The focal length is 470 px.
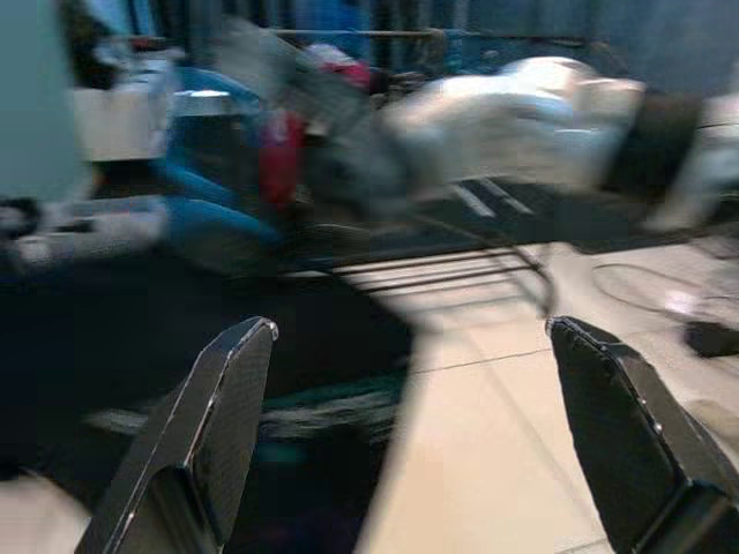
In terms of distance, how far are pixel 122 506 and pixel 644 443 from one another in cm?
7.6

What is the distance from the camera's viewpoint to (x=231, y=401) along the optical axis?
0.080 metres

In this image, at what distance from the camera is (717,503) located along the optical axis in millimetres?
64

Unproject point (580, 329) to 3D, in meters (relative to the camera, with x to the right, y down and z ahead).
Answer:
(0.044, 0.011, 0.099)

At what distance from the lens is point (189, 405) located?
0.075 m

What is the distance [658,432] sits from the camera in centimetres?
7.0

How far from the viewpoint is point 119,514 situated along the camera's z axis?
61mm

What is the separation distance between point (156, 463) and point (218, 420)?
1.1cm

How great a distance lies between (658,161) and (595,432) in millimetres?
191

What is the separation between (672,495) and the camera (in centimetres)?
6.7

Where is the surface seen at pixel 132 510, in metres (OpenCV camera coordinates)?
(-0.032, 0.031, 0.062)

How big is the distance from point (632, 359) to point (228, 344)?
0.243 feet

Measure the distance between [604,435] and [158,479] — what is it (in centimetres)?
7.3

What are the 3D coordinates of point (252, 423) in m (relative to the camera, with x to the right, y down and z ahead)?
(-0.023, 0.028, 0.090)

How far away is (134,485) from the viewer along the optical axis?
0.064 m

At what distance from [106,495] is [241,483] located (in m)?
0.024

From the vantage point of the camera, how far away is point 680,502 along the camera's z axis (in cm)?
6.6

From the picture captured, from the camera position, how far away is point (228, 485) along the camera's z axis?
0.077m
